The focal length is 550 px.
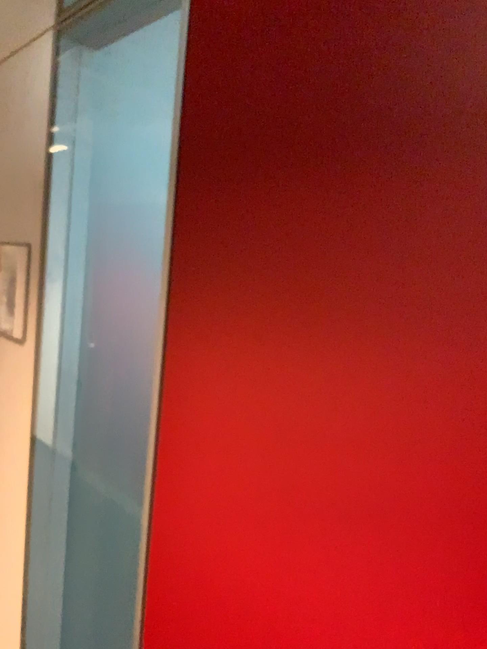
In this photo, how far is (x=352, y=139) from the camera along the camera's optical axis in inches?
22.3

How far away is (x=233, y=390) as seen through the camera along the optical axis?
0.69 m

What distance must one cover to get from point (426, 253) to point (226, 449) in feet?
1.17

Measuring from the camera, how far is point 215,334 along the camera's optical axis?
72 centimetres

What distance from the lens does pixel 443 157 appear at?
1.61 feet

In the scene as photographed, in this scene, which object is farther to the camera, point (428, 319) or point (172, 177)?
point (172, 177)

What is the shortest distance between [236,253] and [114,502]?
698 mm

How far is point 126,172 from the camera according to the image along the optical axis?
1097 mm

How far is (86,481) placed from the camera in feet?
4.06

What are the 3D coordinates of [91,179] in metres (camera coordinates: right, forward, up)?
(-0.33, 1.19, 0.30)

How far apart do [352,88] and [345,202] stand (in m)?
0.12

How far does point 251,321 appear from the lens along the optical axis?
26.6 inches

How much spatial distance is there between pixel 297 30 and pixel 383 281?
1.02ft

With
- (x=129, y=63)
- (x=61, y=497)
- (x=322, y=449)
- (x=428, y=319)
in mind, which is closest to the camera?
(x=428, y=319)

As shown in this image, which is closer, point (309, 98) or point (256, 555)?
point (309, 98)

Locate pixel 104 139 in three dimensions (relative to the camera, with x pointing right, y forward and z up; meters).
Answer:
(-0.29, 1.17, 0.38)

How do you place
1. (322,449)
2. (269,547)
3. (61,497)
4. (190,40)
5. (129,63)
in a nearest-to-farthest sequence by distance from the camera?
(322,449), (269,547), (190,40), (129,63), (61,497)

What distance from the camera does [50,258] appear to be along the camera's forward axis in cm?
115

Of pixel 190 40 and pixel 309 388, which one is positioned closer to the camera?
pixel 309 388

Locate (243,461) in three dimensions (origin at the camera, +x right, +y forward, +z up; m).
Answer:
(0.00, 0.68, -0.18)

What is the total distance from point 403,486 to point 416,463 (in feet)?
0.09

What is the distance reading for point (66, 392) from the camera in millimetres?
1196

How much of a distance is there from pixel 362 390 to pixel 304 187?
23 cm
